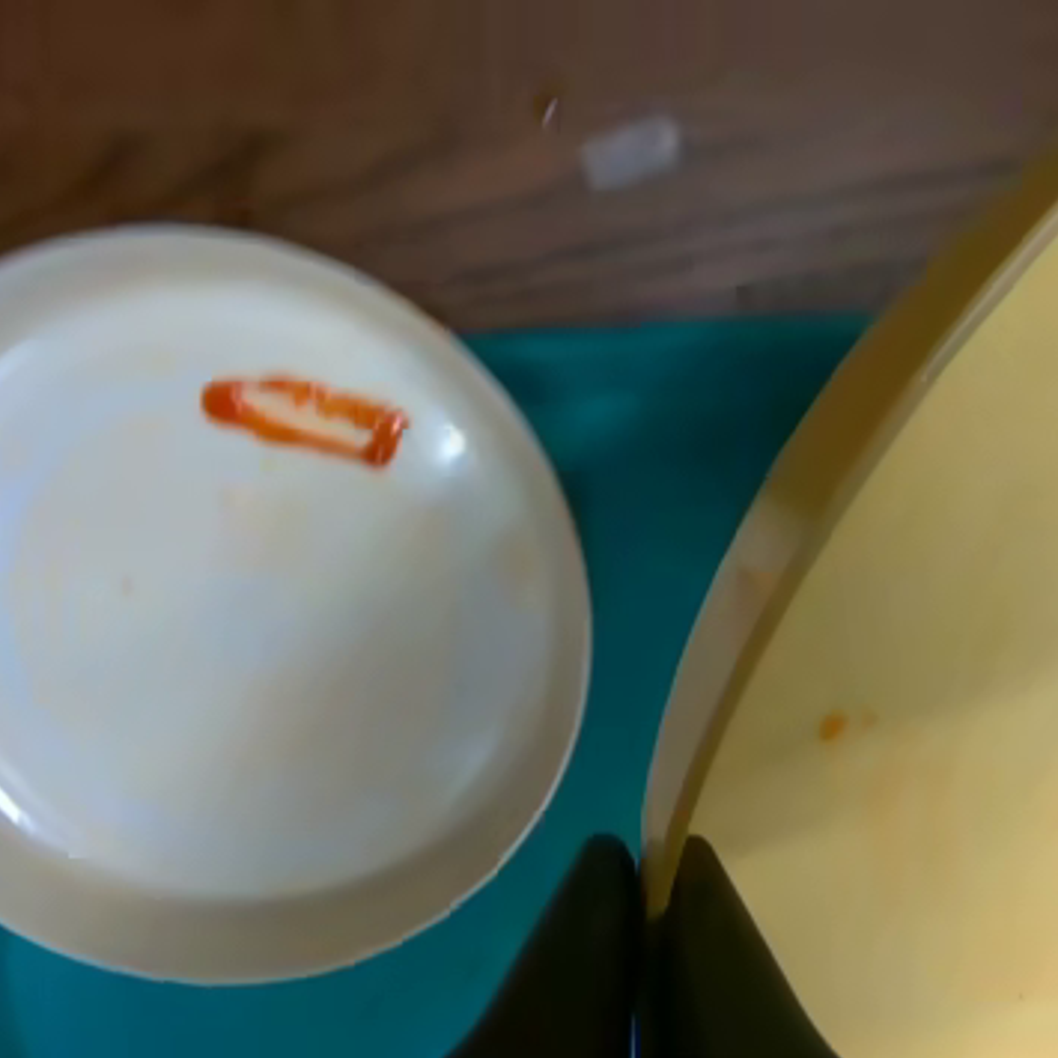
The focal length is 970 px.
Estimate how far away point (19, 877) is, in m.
0.255
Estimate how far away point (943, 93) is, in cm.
25.4
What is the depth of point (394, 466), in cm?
25.0
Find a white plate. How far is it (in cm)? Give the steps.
Pixel: (195, 645)
Edge pixels: (190, 230), (190, 979)
Size in the image = 979 − 230 = 749 px
Real size ≈ 19.2 cm
Depth = focal length × real size / size in the image = 970 × 19.2 / 749 = 24.9 cm
